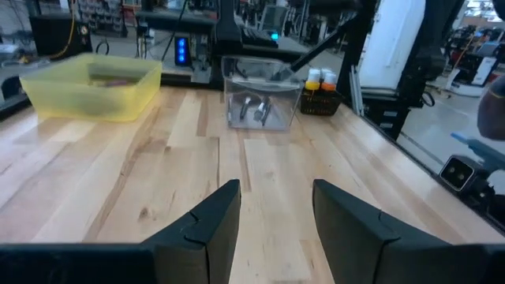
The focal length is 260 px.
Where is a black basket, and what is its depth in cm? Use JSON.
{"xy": [319, 103], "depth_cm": 61.8}
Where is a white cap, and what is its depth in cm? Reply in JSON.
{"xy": [314, 72], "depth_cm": 61.5}
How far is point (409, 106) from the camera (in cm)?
79.9
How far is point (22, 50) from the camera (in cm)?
363.3
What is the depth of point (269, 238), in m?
0.276
